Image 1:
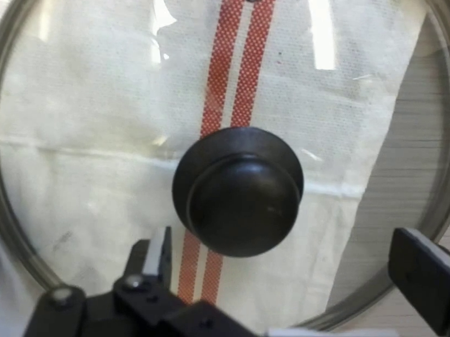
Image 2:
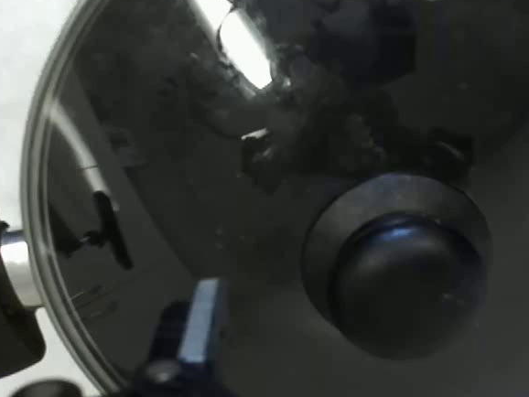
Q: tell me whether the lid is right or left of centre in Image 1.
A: Left.
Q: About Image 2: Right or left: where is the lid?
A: Right.
